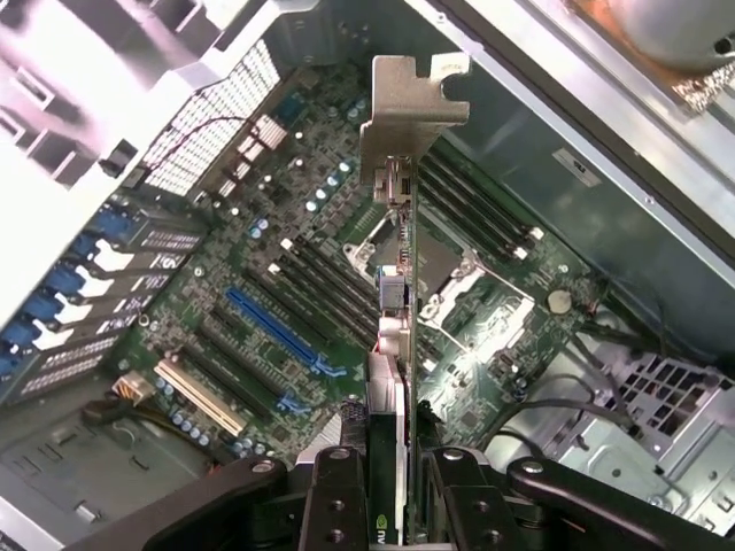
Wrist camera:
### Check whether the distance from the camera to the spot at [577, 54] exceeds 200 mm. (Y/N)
Y

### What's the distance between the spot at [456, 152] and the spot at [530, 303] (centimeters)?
13.7 cm

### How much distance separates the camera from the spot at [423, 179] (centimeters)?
36.9 cm

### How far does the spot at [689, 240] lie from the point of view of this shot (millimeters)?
225 mm

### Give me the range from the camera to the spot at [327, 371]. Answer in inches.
14.2 in

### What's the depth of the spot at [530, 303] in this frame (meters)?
0.324 m

